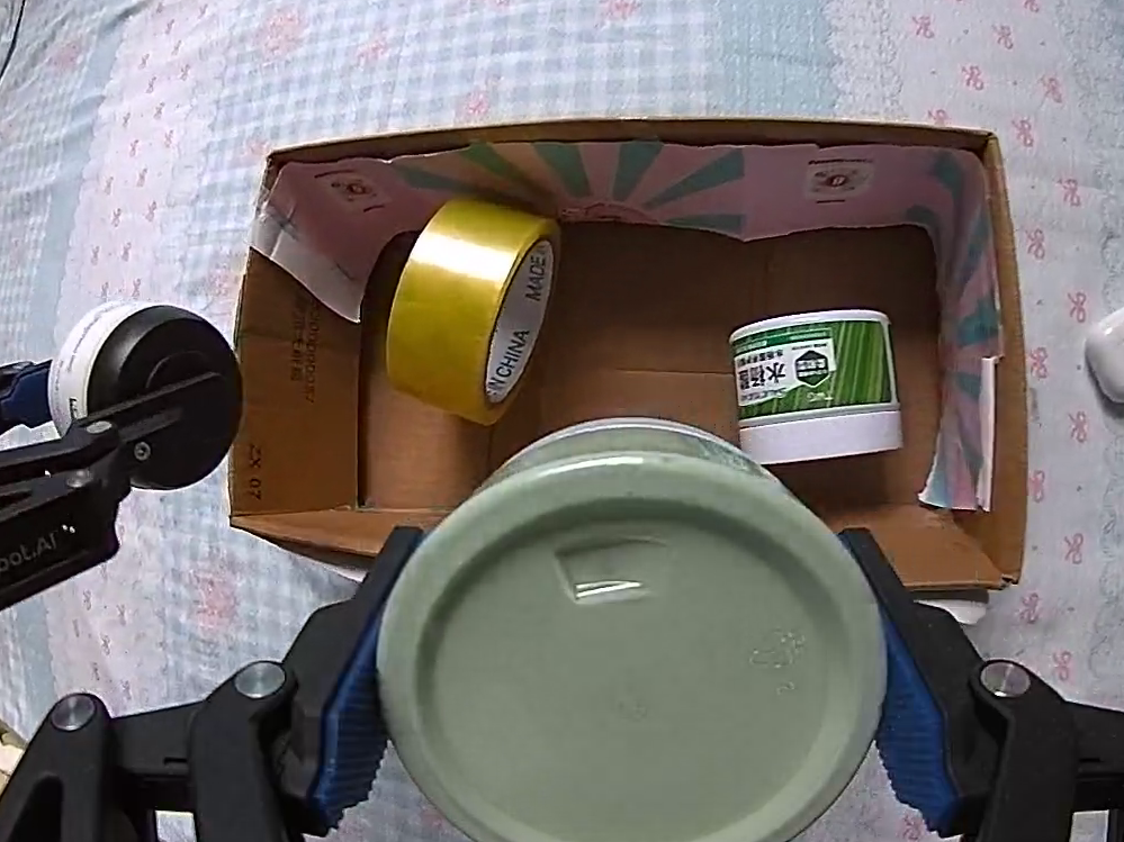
**Question:** Not the length, the width: how wide is the tub? Tell me briefly.
**Answer:** I'd put it at 6.2 cm.

**Question:** Which of the two, the tub or the green jar, is further from the camera? Tell me briefly.
**Answer:** The tub is more distant.

**Question:** Give the depth of the box relative to the camera. Tell me briefly.
**Answer:** Close to 21.5 cm.

